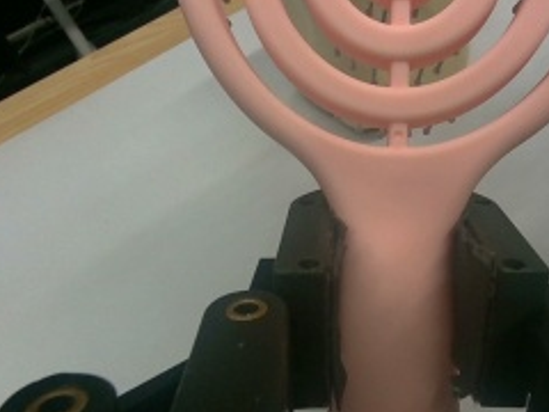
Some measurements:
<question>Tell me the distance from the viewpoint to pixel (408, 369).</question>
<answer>Close to 7.6 cm.</answer>
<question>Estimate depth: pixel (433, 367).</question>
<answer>It's roughly 7.6 cm from the lens.</answer>
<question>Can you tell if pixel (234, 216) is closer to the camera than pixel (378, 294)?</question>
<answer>no</answer>
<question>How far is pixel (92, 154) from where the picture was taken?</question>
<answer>Depth: 32.1 cm.</answer>
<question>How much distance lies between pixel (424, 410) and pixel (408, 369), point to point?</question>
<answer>Roughly 0.7 cm.</answer>
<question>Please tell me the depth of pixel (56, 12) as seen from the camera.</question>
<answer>I'd estimate 153.3 cm.</answer>
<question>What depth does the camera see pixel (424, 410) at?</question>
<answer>I'd say 7.5 cm.</answer>
